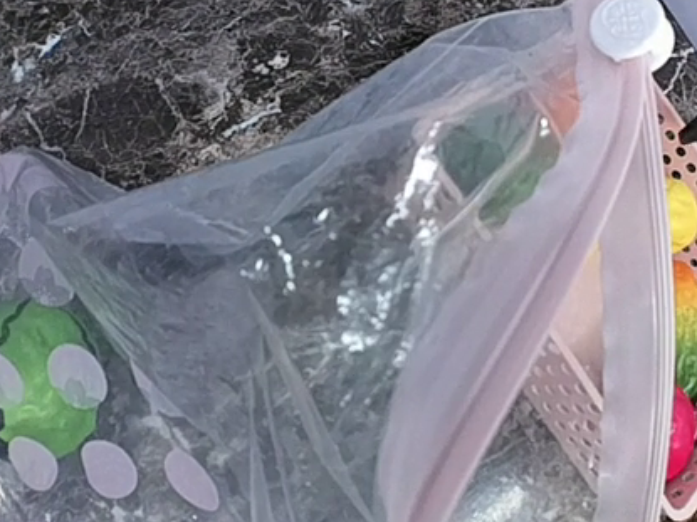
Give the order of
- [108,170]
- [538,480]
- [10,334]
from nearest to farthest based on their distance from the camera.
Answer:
1. [10,334]
2. [108,170]
3. [538,480]

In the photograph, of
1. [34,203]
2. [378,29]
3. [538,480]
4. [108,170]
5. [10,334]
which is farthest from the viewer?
[378,29]

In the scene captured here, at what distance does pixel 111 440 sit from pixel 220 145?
187mm

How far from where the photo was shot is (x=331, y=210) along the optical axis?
1.118 feet

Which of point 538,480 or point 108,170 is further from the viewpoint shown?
point 538,480

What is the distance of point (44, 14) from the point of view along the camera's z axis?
33.3cm

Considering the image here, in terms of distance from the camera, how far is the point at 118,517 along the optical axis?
0.279m

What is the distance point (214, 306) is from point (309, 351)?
0.200 ft

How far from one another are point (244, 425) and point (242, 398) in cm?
1.5

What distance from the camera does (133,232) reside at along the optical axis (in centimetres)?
32.0

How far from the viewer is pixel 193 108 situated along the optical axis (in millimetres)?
349

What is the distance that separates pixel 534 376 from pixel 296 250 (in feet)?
0.542

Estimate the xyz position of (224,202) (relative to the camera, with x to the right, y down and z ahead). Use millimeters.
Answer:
(-74, -35, 339)

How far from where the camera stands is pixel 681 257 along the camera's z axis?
41.0 cm

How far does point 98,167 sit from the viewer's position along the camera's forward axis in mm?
323

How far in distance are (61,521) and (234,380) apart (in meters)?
0.131

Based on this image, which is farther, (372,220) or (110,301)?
(372,220)

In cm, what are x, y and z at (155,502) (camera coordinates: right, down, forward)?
(-10.7, 13.2, 28.7)

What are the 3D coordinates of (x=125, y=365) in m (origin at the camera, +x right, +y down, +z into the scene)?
(-0.122, 0.057, 0.296)

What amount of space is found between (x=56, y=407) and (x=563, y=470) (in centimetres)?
32.3

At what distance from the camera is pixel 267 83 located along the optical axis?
368 millimetres

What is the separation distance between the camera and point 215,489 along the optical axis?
29.8 centimetres

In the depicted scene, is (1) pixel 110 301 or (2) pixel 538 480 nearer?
(1) pixel 110 301
